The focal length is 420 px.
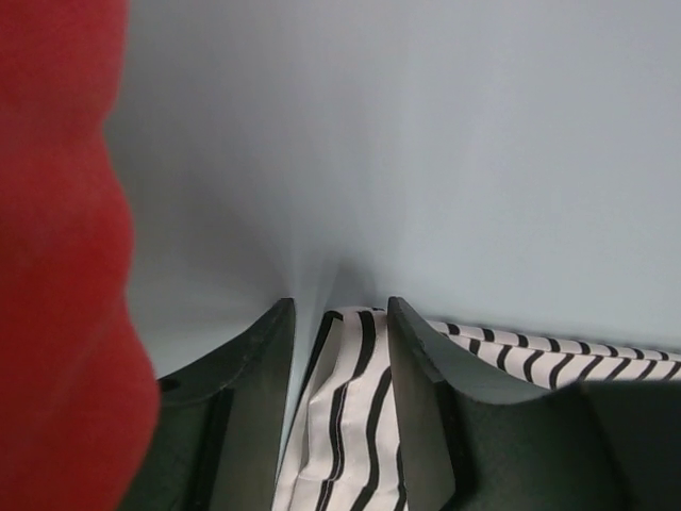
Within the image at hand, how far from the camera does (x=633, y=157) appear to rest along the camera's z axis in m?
0.184

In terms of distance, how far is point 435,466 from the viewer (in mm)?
76

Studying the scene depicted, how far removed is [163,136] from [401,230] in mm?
90

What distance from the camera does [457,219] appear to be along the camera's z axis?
16.8 cm

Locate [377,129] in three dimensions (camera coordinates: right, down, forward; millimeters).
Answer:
(12, -46, 148)

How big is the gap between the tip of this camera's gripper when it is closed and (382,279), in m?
0.026

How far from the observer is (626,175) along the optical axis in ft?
0.609

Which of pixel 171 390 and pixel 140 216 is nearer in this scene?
pixel 171 390

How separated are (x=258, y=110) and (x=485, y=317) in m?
0.130

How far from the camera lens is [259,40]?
0.423 ft

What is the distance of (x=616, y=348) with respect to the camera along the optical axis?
0.216 meters

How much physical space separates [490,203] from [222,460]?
0.466 feet

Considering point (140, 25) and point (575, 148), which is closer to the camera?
point (140, 25)

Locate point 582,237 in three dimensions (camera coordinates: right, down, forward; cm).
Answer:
(10.9, -1.0, 18.9)

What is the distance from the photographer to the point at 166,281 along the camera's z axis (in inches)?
5.63

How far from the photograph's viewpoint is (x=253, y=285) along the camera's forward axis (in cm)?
15.2

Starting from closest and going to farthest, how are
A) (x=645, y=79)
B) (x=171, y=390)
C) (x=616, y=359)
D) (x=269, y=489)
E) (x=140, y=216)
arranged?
(x=171, y=390), (x=269, y=489), (x=140, y=216), (x=645, y=79), (x=616, y=359)

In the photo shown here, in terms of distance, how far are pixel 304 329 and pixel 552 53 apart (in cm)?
14.3

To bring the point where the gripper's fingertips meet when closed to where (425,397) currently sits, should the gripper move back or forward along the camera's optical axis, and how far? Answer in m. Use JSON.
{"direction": "back", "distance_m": 0.064}

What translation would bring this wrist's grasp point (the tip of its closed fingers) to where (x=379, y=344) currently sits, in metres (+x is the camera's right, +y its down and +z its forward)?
(0.016, 0.017, 0.019)

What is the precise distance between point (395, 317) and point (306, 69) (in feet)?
0.280

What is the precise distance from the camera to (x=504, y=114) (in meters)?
0.160

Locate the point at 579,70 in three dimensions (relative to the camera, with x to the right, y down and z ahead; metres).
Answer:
(0.094, -0.075, 0.164)

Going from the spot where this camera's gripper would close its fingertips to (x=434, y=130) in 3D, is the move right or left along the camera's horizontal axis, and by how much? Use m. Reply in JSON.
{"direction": "right", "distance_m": 0.035}

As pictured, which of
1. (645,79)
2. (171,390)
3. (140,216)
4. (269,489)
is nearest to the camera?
(171,390)

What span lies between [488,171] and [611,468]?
0.147m
